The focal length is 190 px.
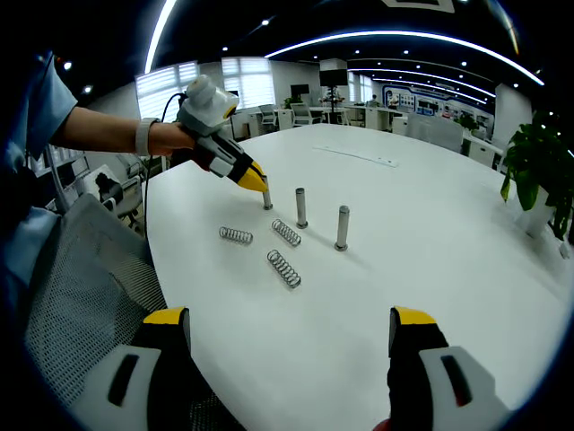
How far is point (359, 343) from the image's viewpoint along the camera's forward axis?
138mm

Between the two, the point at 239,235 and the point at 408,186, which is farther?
the point at 408,186

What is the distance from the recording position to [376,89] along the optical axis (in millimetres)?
5665

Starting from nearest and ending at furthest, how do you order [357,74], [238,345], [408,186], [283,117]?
[238,345] < [408,186] < [283,117] < [357,74]

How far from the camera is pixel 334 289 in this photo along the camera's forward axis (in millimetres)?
191

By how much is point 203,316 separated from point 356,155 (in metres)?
0.574

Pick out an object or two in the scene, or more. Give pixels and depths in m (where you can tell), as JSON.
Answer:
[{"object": "pins", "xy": [301, 207], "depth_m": 0.260}, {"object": "mesh chair", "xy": [90, 296]}]

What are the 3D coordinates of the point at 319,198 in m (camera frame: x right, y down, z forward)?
(0.053, -0.043, 0.346)

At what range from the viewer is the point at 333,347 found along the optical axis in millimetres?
139

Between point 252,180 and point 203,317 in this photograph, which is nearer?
point 203,317

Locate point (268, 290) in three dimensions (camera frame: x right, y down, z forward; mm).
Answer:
(-24, 75, 198)

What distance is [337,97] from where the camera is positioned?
3374 mm

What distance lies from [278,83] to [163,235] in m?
5.884

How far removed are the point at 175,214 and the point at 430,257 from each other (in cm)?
46.8

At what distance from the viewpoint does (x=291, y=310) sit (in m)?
0.176

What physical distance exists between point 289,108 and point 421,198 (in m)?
4.111

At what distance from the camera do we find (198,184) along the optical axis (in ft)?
1.543

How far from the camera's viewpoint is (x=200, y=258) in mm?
245
